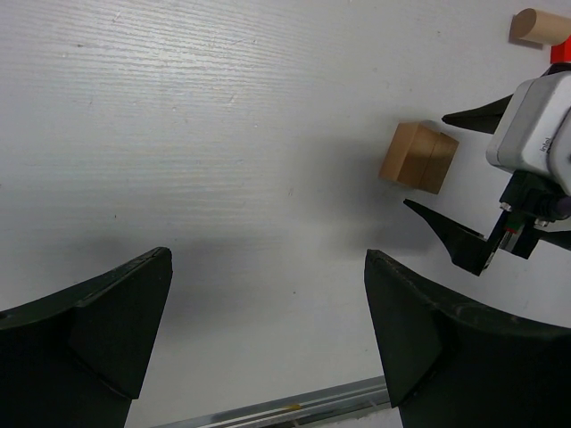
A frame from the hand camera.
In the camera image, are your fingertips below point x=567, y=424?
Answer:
No.
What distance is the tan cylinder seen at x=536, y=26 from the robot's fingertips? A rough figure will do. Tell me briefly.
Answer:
Roughly 34 cm.
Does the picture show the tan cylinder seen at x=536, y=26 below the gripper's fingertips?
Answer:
No.
